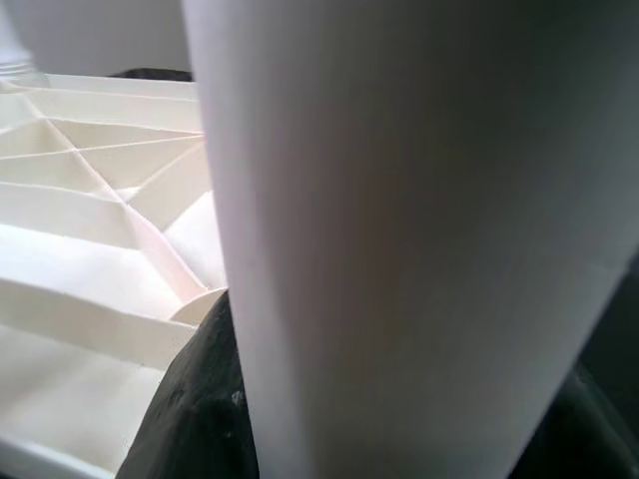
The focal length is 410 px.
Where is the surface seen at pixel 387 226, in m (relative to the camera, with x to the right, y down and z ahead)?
(0.008, -0.001, 0.049)

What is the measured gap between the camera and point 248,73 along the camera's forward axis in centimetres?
4.7

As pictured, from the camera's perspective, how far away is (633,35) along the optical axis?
0.040 meters

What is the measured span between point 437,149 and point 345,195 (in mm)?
12

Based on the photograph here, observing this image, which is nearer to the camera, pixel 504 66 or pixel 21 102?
pixel 504 66

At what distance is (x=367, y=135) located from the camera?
0.045 metres

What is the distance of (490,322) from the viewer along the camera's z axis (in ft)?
0.176

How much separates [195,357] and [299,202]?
3.2 cm

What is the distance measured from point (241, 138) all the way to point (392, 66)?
21 millimetres

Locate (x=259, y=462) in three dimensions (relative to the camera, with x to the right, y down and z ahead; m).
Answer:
(-0.010, 0.037, 0.064)

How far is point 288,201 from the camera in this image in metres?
0.051

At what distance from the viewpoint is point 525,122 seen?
0.142 feet

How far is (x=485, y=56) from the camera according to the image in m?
0.041

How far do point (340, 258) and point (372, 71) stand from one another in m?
0.023

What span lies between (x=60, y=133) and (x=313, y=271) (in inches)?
13.10

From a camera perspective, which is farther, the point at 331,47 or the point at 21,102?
the point at 21,102

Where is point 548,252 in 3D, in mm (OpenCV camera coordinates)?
(29, 2, 50)

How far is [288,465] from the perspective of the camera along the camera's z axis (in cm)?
6.3

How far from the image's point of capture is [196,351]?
2.51 inches

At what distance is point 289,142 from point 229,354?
0.116ft

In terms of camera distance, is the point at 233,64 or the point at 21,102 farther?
the point at 21,102
